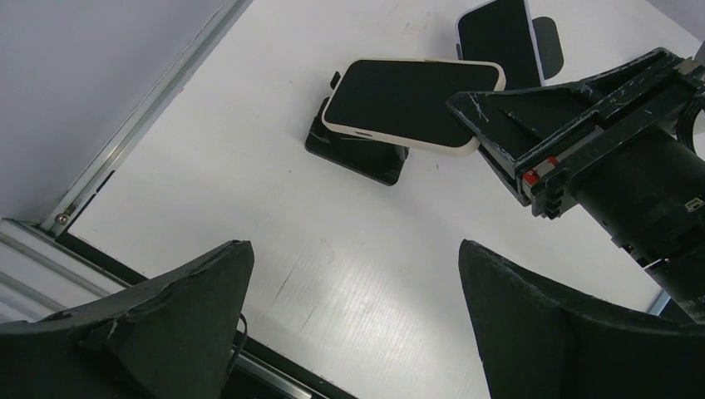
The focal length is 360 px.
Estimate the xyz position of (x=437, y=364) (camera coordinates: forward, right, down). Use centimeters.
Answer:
(39.9, 8.9, 17.9)

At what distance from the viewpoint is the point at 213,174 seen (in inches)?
15.22

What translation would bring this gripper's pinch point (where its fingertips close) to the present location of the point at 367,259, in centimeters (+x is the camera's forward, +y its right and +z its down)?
(25.4, 1.2, 4.4)

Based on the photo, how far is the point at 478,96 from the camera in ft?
0.818

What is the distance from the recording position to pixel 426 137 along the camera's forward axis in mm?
268

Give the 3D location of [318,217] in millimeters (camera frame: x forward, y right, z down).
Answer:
(401, -43, 15)

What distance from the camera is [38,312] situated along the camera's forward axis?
0.333m

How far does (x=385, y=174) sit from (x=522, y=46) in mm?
191

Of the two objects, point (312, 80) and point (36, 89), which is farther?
point (312, 80)

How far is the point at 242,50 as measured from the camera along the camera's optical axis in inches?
16.37

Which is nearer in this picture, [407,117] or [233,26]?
[407,117]

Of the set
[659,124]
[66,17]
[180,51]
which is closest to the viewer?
[659,124]

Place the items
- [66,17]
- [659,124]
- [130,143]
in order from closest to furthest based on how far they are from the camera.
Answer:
[659,124], [66,17], [130,143]

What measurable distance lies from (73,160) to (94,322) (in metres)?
0.402

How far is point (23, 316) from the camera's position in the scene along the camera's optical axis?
13.01 inches

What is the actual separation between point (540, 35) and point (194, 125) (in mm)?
374

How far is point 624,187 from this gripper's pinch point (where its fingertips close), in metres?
0.146

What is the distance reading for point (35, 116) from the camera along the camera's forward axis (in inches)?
12.07

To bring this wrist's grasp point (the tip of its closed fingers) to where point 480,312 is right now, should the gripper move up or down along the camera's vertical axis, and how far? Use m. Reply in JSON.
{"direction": "down", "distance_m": 0.018}

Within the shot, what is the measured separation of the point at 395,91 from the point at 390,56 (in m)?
0.171

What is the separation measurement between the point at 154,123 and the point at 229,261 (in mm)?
330

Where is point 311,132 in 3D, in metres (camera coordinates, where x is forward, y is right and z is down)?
(0.405, -0.052, -0.079)

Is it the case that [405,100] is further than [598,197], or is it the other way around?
[405,100]

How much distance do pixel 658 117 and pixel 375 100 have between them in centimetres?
19.7

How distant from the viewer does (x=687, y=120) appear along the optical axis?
183mm

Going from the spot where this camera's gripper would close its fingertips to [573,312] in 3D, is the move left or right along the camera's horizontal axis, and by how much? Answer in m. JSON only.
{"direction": "right", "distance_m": 0.046}

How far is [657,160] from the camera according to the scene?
0.587 ft
